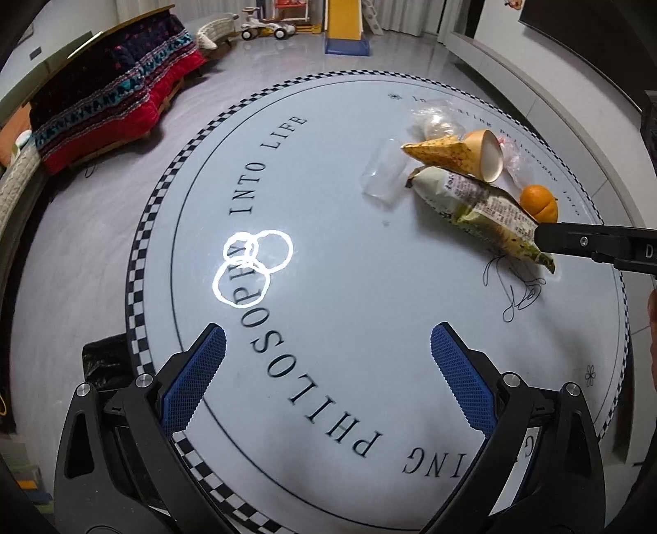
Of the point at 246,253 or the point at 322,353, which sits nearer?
the point at 322,353

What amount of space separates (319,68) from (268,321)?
1.74 meters

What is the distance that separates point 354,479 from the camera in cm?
13.8

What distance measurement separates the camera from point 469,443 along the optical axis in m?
0.15

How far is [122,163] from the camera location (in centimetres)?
87.9

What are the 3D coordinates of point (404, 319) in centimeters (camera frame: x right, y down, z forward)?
(6.1, 4.7, 19.9)

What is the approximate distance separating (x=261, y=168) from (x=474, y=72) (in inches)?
111.56

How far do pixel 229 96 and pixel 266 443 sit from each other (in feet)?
5.01

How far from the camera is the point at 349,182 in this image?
0.26m

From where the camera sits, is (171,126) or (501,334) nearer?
(501,334)

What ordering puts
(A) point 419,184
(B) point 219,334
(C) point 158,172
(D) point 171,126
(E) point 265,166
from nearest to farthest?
(B) point 219,334
(A) point 419,184
(E) point 265,166
(C) point 158,172
(D) point 171,126

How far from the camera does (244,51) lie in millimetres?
1607

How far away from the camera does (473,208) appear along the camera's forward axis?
0.21 meters

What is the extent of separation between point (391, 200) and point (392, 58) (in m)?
2.14

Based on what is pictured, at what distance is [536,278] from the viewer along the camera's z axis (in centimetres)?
22.2

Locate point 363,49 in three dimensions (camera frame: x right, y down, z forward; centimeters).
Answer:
(27.9, -176.2, 154.3)

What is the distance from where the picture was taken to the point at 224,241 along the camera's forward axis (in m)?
0.22

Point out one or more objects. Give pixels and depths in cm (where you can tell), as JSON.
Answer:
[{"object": "yellow slide", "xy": [345, 24]}, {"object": "black trash bag", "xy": [107, 362]}, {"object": "snack bag", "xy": [480, 209], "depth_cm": 20.6}, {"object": "clear plastic cup", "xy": [384, 176]}, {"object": "round white table", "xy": [328, 205], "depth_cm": 24.8}]
